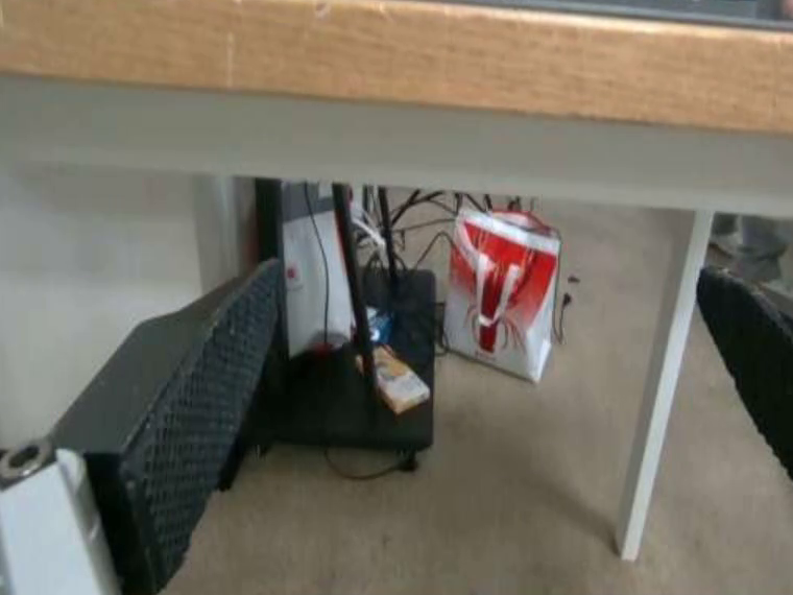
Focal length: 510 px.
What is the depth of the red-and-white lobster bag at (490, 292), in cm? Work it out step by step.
Real size ~ 28.7 cm
Endpoints: (449, 289), (554, 299)
Apparent size = sqrt((554 - 449)**2 + (299 - 289)**2) = 105 px
Depth = focal length * real size / apparent size = 510 * 28.7 / 105 = 139.4 cm
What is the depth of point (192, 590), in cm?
84.8
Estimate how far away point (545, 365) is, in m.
1.459
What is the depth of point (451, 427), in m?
1.225
